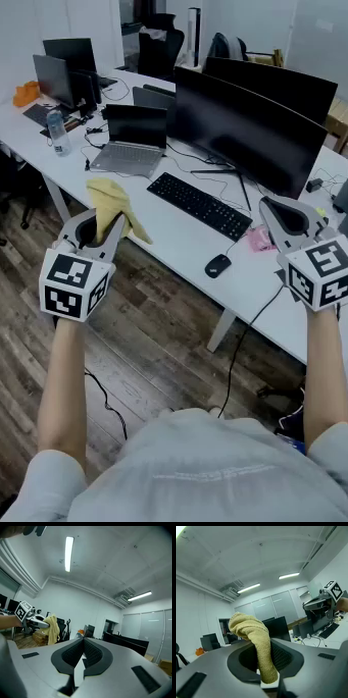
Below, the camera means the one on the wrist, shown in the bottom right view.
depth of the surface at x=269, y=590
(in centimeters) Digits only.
330.3
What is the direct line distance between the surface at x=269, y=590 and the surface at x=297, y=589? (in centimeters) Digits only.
178.4
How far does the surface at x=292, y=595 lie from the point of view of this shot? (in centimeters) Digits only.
313.7
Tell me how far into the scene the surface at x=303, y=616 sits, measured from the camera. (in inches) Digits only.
117.5
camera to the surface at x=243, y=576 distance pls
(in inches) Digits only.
97.6
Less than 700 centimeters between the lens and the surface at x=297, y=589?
yes
